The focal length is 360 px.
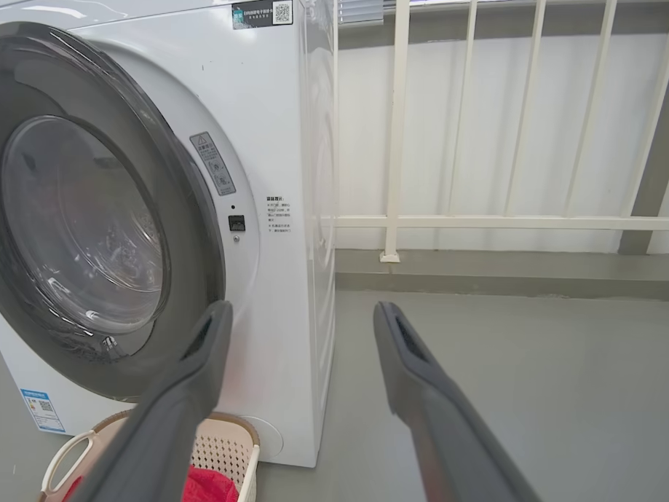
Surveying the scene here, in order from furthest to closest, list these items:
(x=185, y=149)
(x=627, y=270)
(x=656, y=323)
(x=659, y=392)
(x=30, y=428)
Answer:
(x=627, y=270) > (x=656, y=323) > (x=659, y=392) > (x=30, y=428) > (x=185, y=149)

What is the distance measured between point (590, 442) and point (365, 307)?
68.5cm

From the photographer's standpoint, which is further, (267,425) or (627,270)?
(627,270)

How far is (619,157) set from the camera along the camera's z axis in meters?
1.373

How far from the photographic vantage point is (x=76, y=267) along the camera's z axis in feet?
1.843

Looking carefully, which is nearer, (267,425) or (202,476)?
(202,476)

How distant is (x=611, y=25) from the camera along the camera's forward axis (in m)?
1.166

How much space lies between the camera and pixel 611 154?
4.502 ft

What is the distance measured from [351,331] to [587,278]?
2.750ft

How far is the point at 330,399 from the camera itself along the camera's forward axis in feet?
2.685

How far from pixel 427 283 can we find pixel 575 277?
0.487 metres

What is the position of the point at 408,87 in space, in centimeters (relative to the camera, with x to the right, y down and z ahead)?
(25.8, -58.1, 136.6)

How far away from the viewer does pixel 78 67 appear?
36.2 cm

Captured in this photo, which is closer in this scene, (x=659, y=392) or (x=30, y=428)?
(x=30, y=428)

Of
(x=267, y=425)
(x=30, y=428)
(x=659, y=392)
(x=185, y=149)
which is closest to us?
(x=185, y=149)

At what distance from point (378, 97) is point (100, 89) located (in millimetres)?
1144

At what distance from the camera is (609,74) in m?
1.299

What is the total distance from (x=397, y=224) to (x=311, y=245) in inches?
37.44

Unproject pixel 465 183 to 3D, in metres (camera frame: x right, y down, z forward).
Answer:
(0.489, -0.249, 1.447)

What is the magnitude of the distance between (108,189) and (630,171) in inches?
64.81

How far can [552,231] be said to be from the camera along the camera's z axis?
1.523m

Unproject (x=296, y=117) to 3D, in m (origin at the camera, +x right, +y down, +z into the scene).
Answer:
(-0.045, -0.154, 0.426)

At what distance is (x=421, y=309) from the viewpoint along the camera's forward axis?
4.063ft
